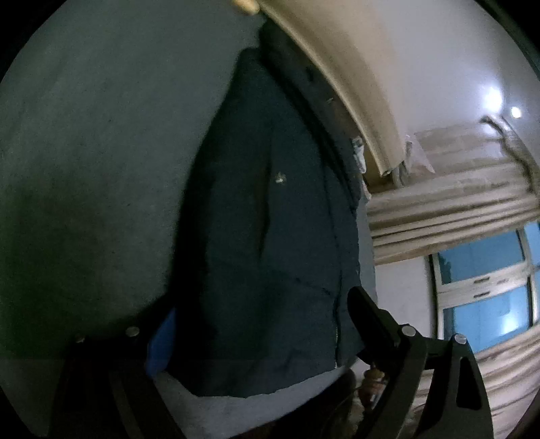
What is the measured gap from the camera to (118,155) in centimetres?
8.8

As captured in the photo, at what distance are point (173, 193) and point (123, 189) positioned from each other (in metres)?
0.03

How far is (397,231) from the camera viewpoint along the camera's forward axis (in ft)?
5.08

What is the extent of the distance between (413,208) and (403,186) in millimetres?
214

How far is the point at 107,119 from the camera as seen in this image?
0.262ft

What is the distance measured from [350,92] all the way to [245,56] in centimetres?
57.5

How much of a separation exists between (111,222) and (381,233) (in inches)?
72.28

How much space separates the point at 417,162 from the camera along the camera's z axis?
58.02 inches

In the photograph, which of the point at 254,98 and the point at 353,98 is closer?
the point at 254,98

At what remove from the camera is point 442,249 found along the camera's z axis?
1366 millimetres

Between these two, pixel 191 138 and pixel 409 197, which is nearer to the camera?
pixel 191 138

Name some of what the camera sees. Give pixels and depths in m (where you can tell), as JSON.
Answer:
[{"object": "dark blue jacket", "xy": [270, 236]}, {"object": "window", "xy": [486, 280]}, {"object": "cream headboard", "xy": [341, 68], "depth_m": 0.519}]

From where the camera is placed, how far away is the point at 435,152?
1.46 metres

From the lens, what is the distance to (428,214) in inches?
56.19

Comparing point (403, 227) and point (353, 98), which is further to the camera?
point (403, 227)

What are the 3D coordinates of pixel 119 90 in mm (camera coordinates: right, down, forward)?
(-97, -90, 84)

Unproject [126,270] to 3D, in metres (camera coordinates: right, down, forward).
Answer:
(-0.075, 0.022, 0.088)

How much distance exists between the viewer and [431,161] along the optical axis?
1476 mm
